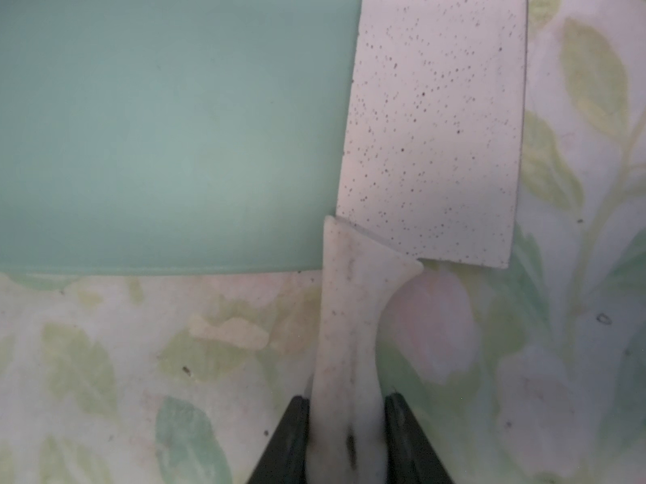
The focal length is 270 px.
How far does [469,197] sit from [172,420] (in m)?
0.14

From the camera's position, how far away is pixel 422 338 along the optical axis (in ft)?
0.33

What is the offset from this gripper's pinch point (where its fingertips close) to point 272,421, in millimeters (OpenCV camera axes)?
(-24, 10, 6)

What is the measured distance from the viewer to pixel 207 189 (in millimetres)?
103

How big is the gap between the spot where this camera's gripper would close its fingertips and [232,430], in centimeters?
4.1

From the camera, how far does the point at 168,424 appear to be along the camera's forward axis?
0.333 feet

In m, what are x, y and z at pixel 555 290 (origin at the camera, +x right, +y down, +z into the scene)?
(0.092, 0.018, 0.103)

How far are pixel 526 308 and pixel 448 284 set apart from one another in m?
0.03

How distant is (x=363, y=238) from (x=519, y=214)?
66 mm

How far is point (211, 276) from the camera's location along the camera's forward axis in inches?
4.08

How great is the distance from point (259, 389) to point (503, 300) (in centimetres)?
9.9

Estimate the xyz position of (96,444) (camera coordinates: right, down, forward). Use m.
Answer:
(-0.082, 0.069, 0.102)

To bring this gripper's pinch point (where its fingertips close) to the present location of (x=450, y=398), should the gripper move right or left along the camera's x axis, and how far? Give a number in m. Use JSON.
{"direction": "right", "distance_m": 0.044}

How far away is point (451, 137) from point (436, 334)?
2.80 inches

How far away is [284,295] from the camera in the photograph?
103mm

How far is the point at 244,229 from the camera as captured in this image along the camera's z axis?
0.10m

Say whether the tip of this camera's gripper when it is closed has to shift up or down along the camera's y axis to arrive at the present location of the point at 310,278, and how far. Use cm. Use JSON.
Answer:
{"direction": "up", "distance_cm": 3.9}

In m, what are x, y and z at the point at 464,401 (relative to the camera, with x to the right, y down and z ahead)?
(0.054, 0.057, 0.100)

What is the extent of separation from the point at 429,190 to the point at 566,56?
0.08m

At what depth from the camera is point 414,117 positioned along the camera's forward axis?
4.10 inches

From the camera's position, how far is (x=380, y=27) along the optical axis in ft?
0.35

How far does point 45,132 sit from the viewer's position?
104 mm
